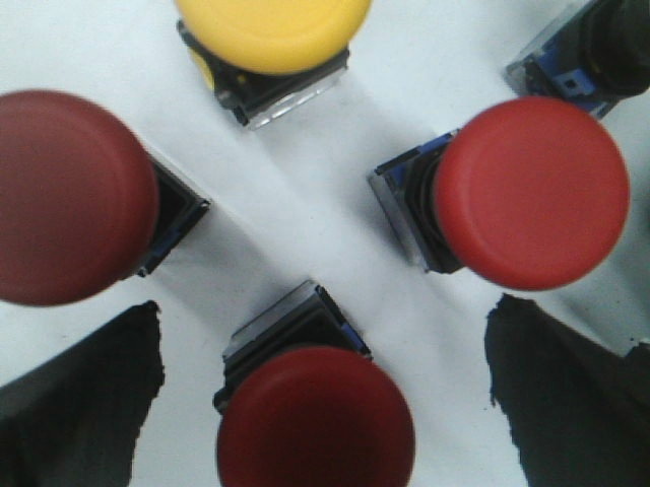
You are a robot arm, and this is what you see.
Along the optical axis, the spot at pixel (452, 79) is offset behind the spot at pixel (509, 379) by 68 millimeters.
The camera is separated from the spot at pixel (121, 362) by 91 millimeters.
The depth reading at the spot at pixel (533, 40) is 171 millimeters.
